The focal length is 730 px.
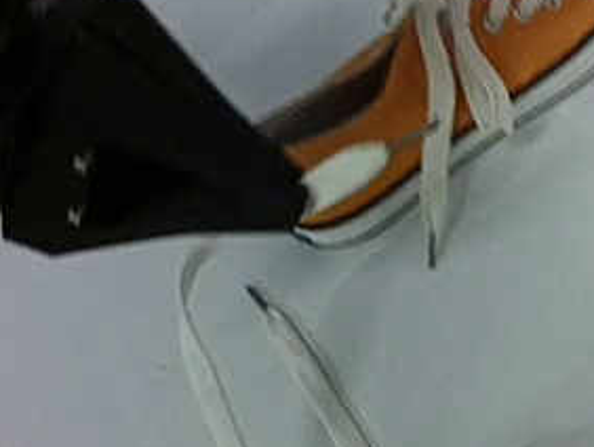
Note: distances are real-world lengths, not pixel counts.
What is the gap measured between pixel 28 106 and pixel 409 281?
0.669 feet

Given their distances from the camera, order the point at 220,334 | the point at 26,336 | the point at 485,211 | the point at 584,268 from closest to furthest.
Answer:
the point at 584,268 → the point at 485,211 → the point at 220,334 → the point at 26,336

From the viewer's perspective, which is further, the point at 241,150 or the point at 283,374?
the point at 283,374

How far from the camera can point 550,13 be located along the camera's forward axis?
32.1cm

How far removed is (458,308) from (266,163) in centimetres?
14.4

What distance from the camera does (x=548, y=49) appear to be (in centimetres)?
32.0

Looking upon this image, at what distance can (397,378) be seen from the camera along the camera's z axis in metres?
0.307

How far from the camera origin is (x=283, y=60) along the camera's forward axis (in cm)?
42.5

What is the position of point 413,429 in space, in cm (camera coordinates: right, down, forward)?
(4.8, 8.6, 29.4)

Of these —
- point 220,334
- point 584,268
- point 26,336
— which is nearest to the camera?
point 584,268

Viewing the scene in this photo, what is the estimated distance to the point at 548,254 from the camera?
1.005ft

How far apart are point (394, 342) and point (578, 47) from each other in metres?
0.164

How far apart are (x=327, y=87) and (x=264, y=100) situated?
0.322ft

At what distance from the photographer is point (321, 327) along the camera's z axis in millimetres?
332

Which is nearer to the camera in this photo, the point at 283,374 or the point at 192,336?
the point at 283,374

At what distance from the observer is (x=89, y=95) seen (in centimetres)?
17.7

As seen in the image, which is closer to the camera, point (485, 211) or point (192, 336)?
point (485, 211)

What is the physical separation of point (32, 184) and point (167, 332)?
0.603 ft

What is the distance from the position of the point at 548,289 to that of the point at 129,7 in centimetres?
20.7

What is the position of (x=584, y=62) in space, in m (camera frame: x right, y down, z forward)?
(0.137, -0.080, 0.325)

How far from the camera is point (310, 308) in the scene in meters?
0.340

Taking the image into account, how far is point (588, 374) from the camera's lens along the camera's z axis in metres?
0.275

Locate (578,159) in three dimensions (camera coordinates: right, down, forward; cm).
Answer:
(13.1, -3.1, 32.3)
